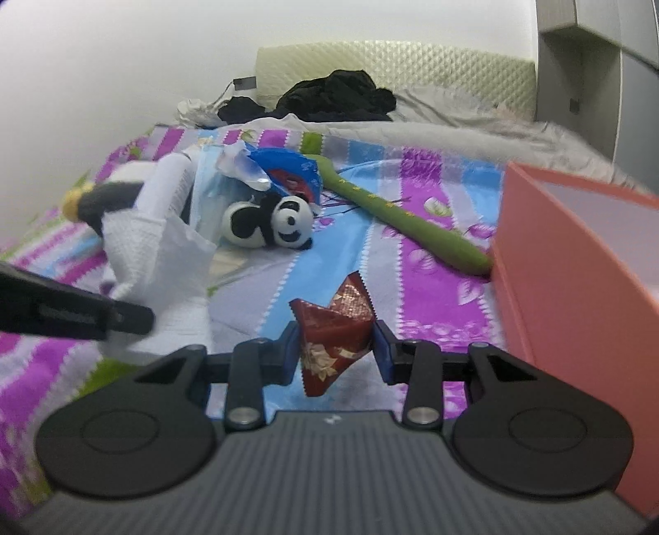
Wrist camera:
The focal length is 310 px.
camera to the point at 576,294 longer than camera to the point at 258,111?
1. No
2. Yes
1
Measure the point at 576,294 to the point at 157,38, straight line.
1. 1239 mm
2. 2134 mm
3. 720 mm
2
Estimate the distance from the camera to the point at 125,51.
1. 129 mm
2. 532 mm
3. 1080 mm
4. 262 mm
3
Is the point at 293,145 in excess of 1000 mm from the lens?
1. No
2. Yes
1
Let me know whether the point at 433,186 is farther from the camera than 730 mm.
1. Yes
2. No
2
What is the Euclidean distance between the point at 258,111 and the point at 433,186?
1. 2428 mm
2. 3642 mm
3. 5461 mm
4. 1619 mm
4
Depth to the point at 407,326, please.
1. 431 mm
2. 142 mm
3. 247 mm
3
